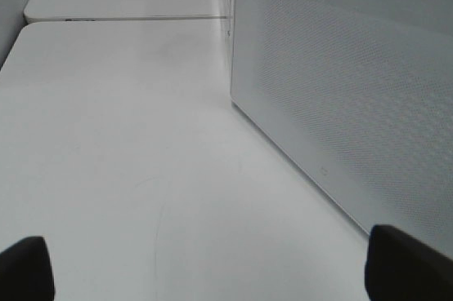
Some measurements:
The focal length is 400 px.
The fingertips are 0.252 m off the table.
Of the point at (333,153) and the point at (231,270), the point at (231,270) is lower.
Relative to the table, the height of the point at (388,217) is 0.049 m.
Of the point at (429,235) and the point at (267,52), the point at (267,52) is higher.
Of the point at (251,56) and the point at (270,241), the point at (270,241) is lower.
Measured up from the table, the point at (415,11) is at 0.227 m.
